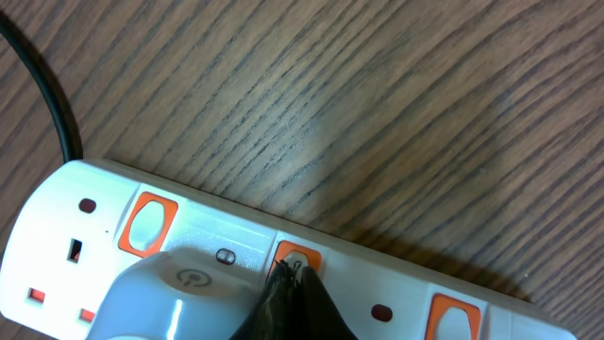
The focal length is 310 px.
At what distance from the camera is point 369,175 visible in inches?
4.85

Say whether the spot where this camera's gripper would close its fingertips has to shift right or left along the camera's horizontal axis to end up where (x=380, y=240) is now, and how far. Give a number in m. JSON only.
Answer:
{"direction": "right", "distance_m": 0.033}

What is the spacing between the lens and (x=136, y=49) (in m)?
0.14

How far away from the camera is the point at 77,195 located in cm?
11.2

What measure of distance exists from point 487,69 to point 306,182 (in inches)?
3.26

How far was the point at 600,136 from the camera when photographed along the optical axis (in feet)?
0.37

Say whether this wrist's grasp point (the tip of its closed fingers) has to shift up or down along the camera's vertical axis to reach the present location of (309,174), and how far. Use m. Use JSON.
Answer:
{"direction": "up", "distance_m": 0.033}

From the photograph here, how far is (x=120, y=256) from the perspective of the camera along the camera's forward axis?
0.11 metres

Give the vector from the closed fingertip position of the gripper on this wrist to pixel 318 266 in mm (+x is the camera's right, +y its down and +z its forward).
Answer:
(7, -1, 11)

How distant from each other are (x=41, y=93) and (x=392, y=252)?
0.559 ft

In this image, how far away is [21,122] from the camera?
144mm

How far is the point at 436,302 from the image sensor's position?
102 mm

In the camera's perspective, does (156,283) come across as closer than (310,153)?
Yes

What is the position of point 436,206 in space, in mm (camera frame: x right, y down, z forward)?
(54, 15, 120)

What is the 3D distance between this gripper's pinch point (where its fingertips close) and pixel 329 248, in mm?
17

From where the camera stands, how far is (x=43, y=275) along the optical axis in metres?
0.11

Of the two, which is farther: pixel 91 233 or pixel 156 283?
pixel 91 233

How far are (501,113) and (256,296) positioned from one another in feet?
0.36

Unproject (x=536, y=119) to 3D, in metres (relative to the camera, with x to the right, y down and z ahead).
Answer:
(0.090, -0.019, 0.115)

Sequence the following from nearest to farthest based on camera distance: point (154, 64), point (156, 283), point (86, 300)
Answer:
point (156, 283) → point (86, 300) → point (154, 64)

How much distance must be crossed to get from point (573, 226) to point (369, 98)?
9.0 centimetres

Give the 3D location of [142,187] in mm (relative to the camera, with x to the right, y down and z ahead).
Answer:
(-58, 7, 113)

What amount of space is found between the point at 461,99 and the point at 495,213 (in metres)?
0.05

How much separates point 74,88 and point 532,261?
20.8cm

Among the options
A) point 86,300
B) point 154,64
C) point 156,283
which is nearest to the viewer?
point 156,283

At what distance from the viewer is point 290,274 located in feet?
0.29
